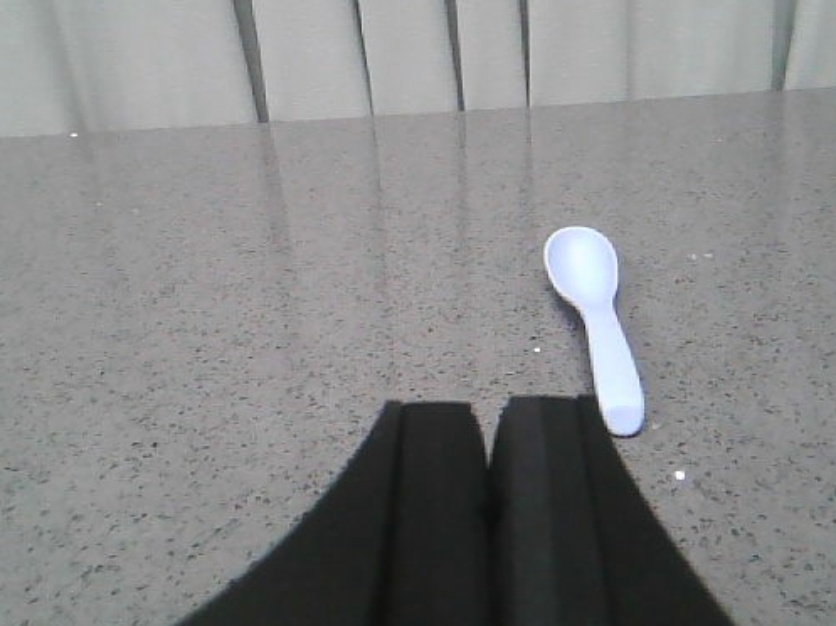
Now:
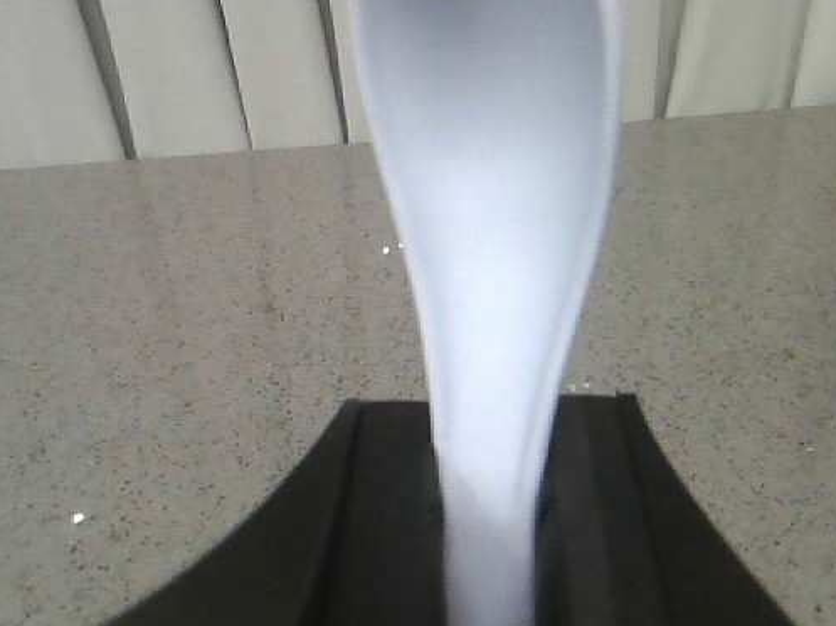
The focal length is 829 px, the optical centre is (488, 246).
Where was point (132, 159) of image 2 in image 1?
[263, 121]
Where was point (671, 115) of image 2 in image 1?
[789, 87]
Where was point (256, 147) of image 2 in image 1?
[377, 112]
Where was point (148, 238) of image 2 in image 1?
[276, 172]
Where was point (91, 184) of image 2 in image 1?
[226, 141]
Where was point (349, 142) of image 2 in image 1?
[464, 108]
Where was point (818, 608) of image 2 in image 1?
out of view
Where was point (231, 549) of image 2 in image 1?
on the gripper
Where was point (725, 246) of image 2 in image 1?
out of view
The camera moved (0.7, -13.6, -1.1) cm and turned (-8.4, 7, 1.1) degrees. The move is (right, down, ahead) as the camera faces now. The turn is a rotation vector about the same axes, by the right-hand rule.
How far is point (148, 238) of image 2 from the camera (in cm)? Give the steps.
In image 1: (276, 172)
Lens distortion: small
Corrected for the turn = (276, 172) rotated by (8.4, -7, -1.1) degrees = (154, 47)
Shift in y = 47 − 238 = -191 px
Pixels from centre = 47 − 246 = -199 px
Depth = (focal length × move down − pixels from centre × move ahead) ÷ shift = (829 × (-13.6) − (-199) × (-1.1)) ÷ (-191) = (-11274.4 − 218.9) ÷ (-191) = -11493.3 ÷ (-191) = 60.2 cm
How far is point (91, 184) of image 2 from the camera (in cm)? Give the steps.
In image 1: (226, 141)
Lens distortion: small
Corrected for the turn = (226, 141) rotated by (8.4, -7, -1.1) degrees = (96, 12)
Shift in y = 12 − 184 = -172 px
Pixels from centre = 12 − 246 = -234 px
Depth = (focal length × move down − pixels from centre × move ahead) ÷ shift = (829 × (-13.6) − (-234) × (-1.1)) ÷ (-172) = (-11274.4 − 257.4) ÷ (-172) = -11531.8 ÷ (-172) = 67.0 cm
